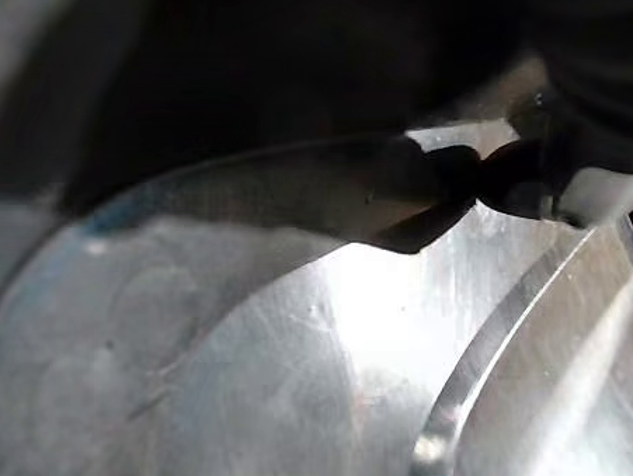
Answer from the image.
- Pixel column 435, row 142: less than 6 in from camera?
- yes
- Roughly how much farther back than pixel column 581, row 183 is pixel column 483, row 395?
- 1.3 in
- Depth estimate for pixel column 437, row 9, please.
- 2.8 in
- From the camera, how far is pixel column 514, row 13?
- 2.0 in
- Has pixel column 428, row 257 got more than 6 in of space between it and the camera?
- no
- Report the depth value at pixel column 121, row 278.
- 2.9 in
